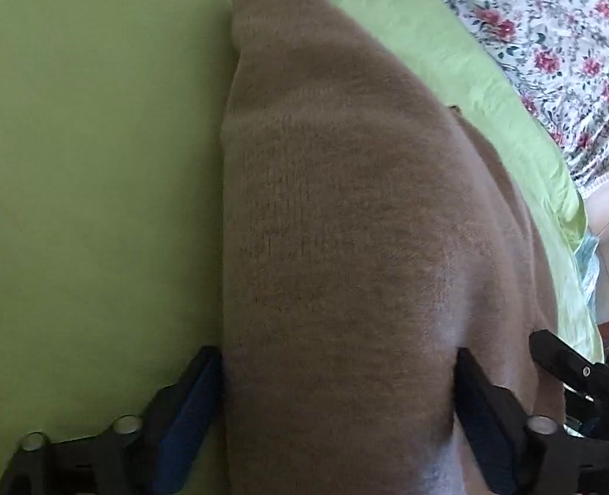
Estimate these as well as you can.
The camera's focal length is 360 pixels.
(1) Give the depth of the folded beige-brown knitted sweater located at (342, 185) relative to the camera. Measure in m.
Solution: 0.106 metres.
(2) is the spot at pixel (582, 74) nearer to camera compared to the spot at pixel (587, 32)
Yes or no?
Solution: No.
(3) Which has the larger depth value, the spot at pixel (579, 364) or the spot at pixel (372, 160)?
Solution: The spot at pixel (579, 364).
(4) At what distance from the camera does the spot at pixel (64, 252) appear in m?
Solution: 0.103 metres.
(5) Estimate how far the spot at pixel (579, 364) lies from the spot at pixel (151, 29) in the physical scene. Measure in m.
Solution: 0.315 metres.
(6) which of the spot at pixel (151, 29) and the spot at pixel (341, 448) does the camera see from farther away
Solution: The spot at pixel (151, 29).
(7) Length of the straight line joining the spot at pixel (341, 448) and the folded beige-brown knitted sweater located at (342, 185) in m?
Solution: 0.074 metres.
